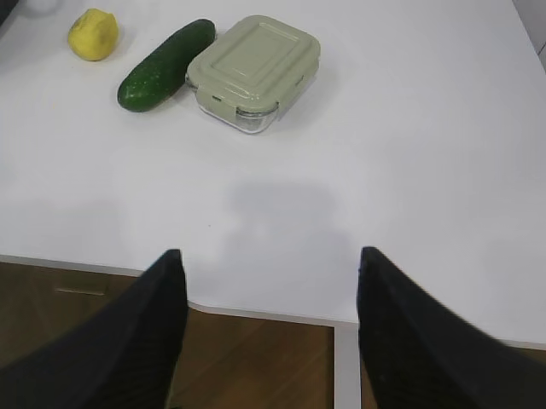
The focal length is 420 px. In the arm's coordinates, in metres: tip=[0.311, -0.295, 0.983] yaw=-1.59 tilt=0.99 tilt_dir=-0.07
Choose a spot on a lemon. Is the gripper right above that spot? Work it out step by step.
Lemon: pixel (94, 33)
Spot straight below the gripper: (246, 384)
Gap right in the picture ≈ -0.174 m
Gap up in the picture ≈ 0.356 m
Picture right, in the arm's axes = (cos(yaw), sin(yaw)) = (cos(-1.59), sin(-1.59)) = (-0.019, -1.000)
Picture up, in the arm's axes = (-sin(yaw), cos(yaw)) = (1.000, -0.019)
Move = gap right × picture right + gap up × picture up = -0.174 × (-0.019, -1.000) + 0.356 × (1.000, -0.019) = (0.359, 0.167) m
Goal = tip + move = (0.311, -0.295) + (0.359, 0.167) = (0.670, -0.128) m
Length of the move = √(0.359² + 0.167²) = 0.396 m
Lined up (within 0.02 m)? 0.396 ≥ 0.02, so no
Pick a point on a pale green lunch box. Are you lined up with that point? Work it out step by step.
Pale green lunch box: pixel (254, 70)
Spot straight below the gripper: (246, 384)
Gap right in the picture ≈ 0.003 m
Gap up in the picture ≈ 0.282 m
Picture right, in the arm's axes = (cos(yaw), sin(yaw)) = (cos(-1.59), sin(-1.59)) = (-0.019, -1.000)
Picture up, in the arm's axes = (-sin(yaw), cos(yaw)) = (1.000, -0.019)
Move = gap right × picture right + gap up × picture up = 0.003 × (-0.019, -1.000) + 0.282 × (1.000, -0.019) = (0.282, -0.008) m
Goal = tip + move = (0.311, -0.295) + (0.282, -0.008) = (0.593, -0.303) m
Length of the move = √(0.282² + (-0.008)²) = 0.282 m
Lined up (within 0.02 m)? 0.282 ≥ 0.02, so no
